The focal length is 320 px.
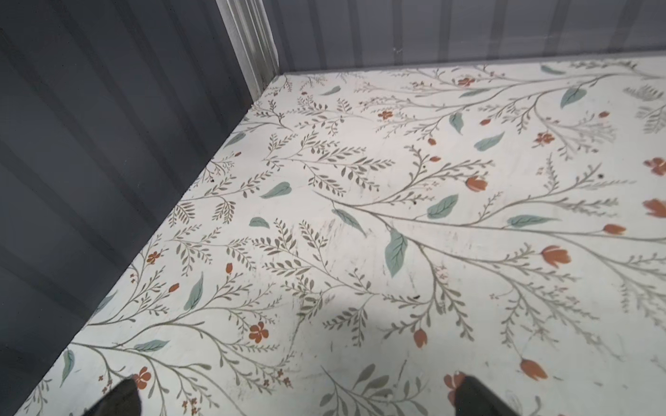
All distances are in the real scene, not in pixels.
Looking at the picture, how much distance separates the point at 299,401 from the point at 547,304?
0.16 meters

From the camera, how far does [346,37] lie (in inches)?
18.06

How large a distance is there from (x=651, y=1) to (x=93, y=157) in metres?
0.56

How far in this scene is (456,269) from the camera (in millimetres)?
229

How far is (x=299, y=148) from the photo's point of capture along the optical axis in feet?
1.15

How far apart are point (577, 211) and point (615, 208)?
0.02 metres

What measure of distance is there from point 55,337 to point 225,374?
20.4 cm

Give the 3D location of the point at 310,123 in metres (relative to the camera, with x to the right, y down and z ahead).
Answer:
(-0.028, -0.093, 0.377)

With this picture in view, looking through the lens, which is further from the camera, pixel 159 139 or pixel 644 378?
pixel 159 139

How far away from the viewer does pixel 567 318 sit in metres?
0.20

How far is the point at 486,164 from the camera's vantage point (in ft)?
0.94

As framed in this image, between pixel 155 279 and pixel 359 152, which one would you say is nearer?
pixel 155 279

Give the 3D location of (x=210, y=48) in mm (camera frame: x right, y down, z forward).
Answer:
(-169, -203, 424)

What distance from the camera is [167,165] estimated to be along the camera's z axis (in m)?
0.38

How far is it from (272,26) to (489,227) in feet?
1.34

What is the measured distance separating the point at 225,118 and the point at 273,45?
135 mm

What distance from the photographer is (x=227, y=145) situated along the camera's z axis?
38.1cm

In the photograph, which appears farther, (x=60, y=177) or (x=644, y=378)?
(x=60, y=177)

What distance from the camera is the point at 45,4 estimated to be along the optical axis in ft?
0.80

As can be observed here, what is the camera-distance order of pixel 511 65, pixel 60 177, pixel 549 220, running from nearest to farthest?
1. pixel 549 220
2. pixel 60 177
3. pixel 511 65

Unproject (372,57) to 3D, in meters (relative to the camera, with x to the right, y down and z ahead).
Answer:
(0.053, -0.199, 0.468)

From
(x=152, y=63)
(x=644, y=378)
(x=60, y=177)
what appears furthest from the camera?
(x=152, y=63)

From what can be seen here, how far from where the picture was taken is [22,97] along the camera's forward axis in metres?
0.23
